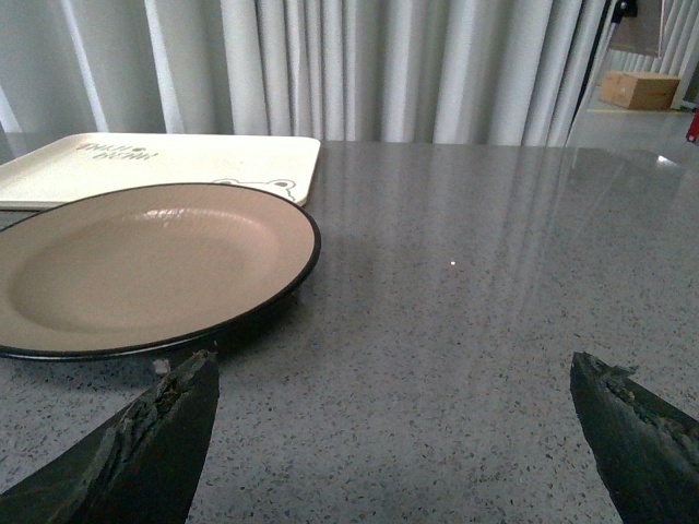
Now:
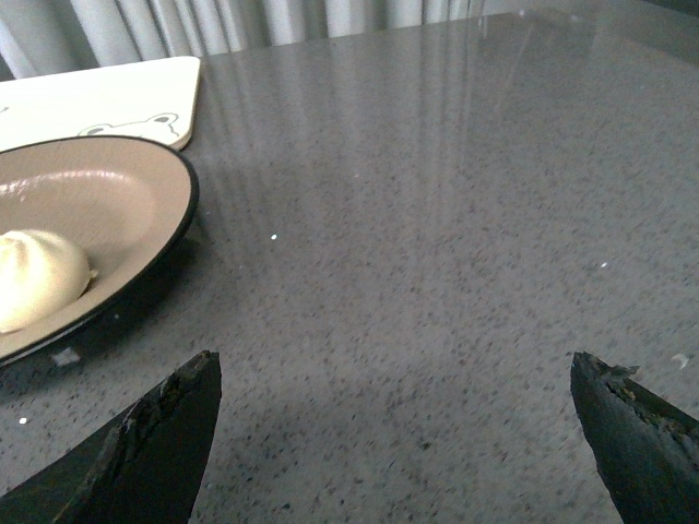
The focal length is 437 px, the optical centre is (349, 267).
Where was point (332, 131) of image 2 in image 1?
[432, 221]
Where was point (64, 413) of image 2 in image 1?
hidden
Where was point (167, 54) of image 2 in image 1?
[292, 133]
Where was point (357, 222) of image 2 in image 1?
[450, 304]
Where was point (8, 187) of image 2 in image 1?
[157, 213]
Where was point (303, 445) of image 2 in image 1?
[383, 497]
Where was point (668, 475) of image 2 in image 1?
on the gripper
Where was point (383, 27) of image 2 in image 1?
[485, 143]
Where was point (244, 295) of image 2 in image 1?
[339, 346]
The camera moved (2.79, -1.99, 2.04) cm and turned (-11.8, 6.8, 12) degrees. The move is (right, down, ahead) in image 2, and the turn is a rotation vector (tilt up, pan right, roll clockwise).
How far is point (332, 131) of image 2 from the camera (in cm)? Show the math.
Match in image 1: (432, 221)
Lens distortion: small
With the camera's turn undone = (432, 221) rotated by (11.8, -6.8, -12) degrees = (361, 117)
Parallax in x = 361 - 332 = 29 px
Pixels from centre = 361 - 349 = 12 px
Depth = (focal length * move right - pixels from centre * move ahead) / parallax = (437 * 2.79 - 12 * 2.04) / 29 = (1219.23 - 24.48) / 29 = 1194.75 / 29 = 41.2 cm
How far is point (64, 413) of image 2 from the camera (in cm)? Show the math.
Match in image 1: hidden, so can't triangulate
Estimated depth ≈ 20.8 cm
